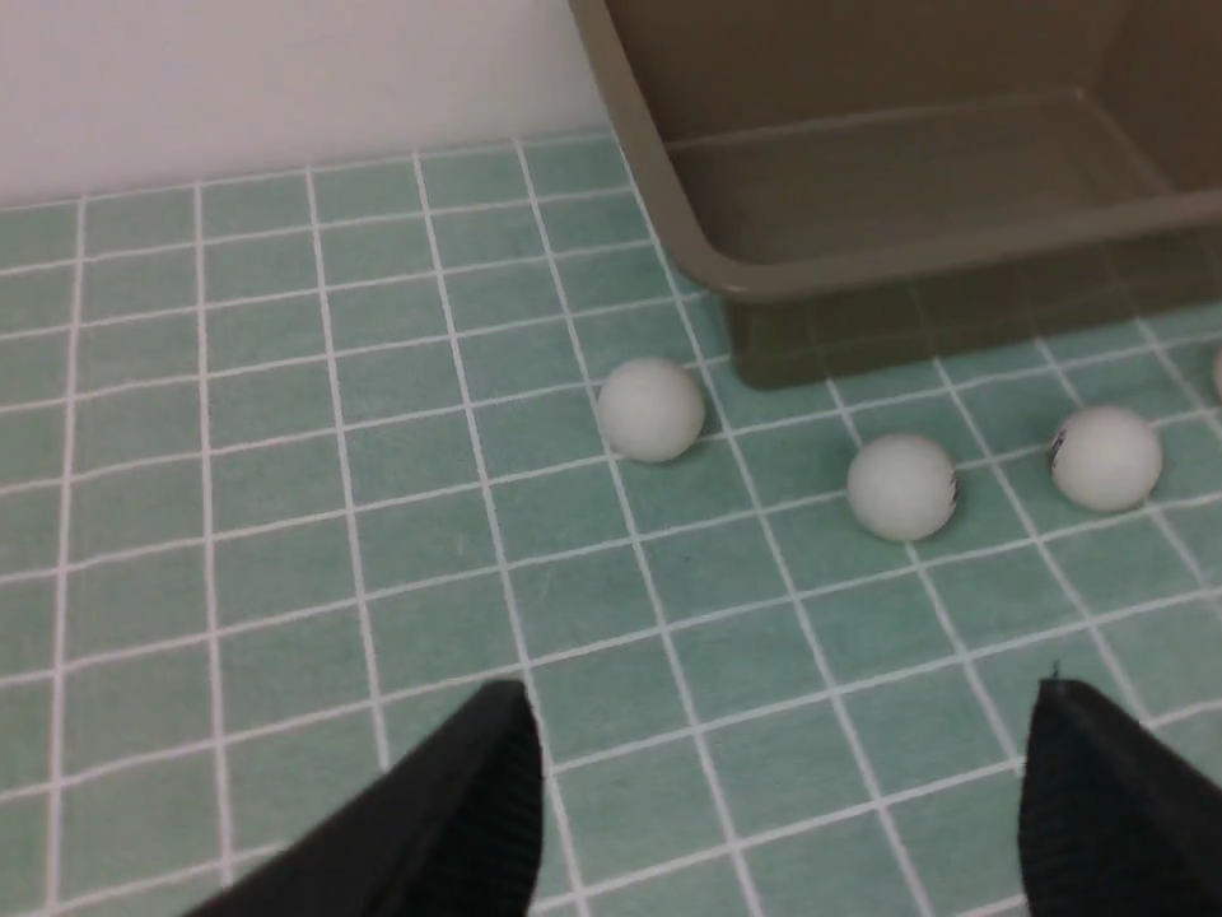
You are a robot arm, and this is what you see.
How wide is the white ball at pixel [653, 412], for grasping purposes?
About 0.039m
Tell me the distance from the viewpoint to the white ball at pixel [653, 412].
About 0.415m
